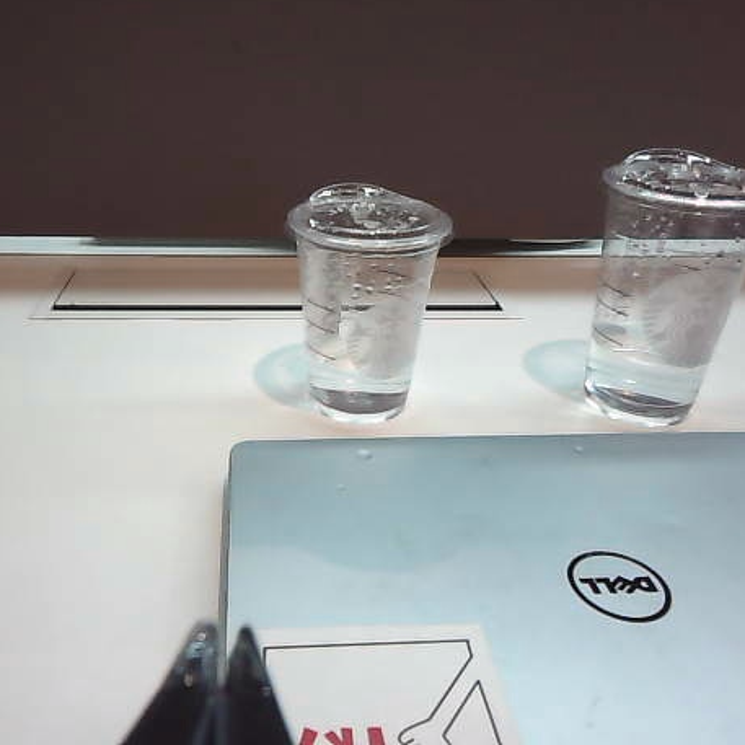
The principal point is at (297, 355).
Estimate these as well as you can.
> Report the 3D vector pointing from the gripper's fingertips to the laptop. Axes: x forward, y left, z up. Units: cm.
(24.5, -10.1, -4.3)
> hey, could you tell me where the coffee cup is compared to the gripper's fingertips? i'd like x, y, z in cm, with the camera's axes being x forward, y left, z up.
(32.7, -4.8, 6.3)
